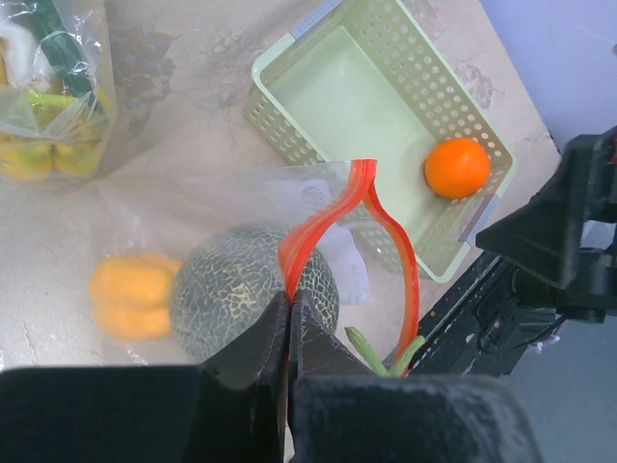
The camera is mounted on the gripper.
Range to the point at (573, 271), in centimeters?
24.9
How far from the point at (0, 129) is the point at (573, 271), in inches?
13.9
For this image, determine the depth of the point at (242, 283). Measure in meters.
0.221
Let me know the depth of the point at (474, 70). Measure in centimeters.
57.9
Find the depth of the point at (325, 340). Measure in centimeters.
9.2
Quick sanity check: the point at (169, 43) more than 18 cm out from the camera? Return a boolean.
true
